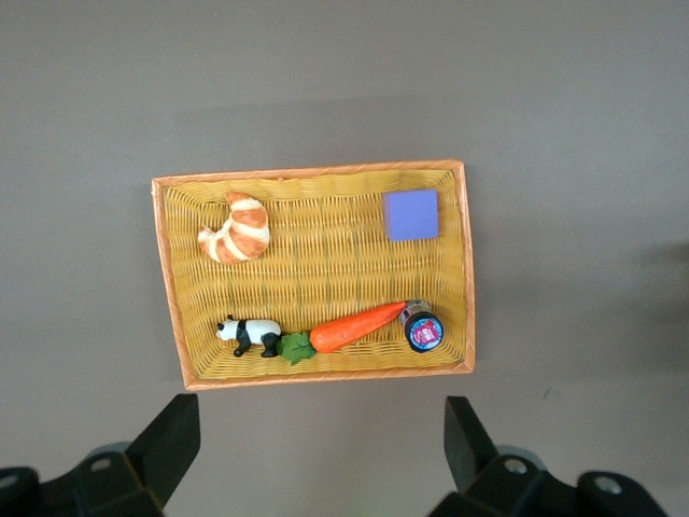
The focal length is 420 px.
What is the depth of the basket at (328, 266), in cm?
54.4
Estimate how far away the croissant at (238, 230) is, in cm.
56.6
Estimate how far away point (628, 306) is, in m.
0.624
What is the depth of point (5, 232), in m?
0.586
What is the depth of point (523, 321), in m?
0.624
